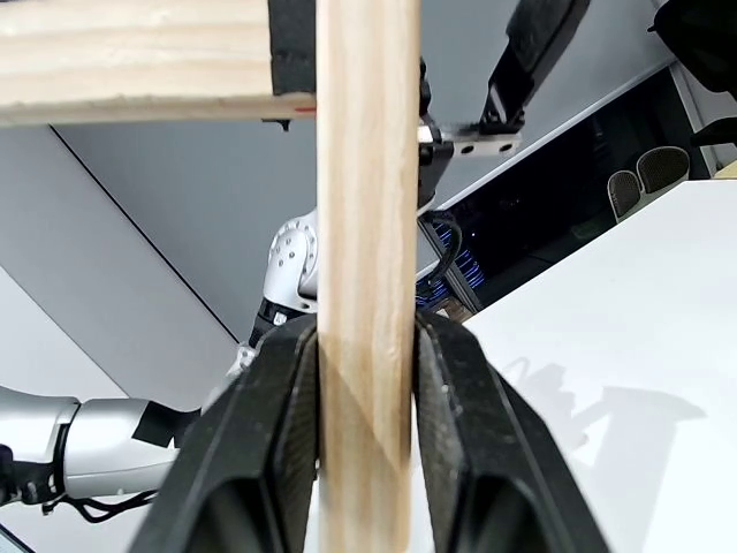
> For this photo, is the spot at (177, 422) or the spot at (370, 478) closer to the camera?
spot at (370, 478)
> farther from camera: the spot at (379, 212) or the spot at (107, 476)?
spot at (107, 476)
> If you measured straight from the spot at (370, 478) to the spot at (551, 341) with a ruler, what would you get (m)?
0.410
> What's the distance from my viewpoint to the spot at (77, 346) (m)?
0.905
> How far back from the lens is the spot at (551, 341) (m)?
0.426
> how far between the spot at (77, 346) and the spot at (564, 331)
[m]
1.104
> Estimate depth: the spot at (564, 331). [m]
0.426
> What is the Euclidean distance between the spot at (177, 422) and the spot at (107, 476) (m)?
0.058
